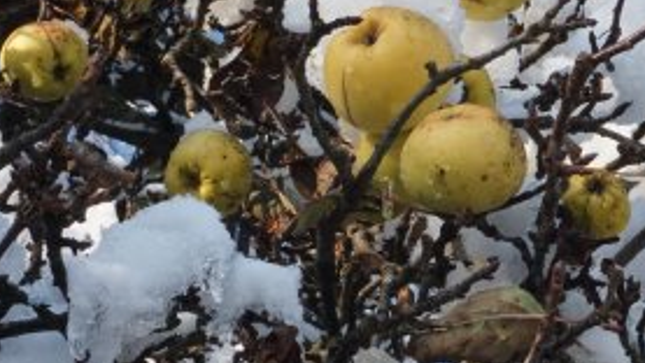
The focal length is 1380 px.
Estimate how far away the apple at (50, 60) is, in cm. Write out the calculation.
Opposite edges: (0, 60), (89, 60)
True size ~ 17.6 cm
Size in pixels = 89 - 0 = 89 px
Depth = focal length * true size / size in pixels = 1380 * 17.6 / 89 = 272.9 cm
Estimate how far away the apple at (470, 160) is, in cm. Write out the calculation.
Opposite edges: (398, 160), (527, 160)
True size ~ 16.7 cm
Size in pixels = 527 - 398 = 129 px
Depth = focal length * true size / size in pixels = 1380 * 16.7 / 129 = 178.7 cm
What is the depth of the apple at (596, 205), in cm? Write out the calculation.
Opposite edges: (596, 169), (596, 241)
True size ~ 10.4 cm
Size in pixels = 241 - 169 = 72 px
Depth = focal length * true size / size in pixels = 1380 * 10.4 / 72 = 199.3 cm
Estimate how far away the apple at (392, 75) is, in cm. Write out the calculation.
Opposite edges: (322, 59), (457, 59)
True size ~ 18.2 cm
Size in pixels = 457 - 322 = 135 px
Depth = focal length * true size / size in pixels = 1380 * 18.2 / 135 = 186.0 cm
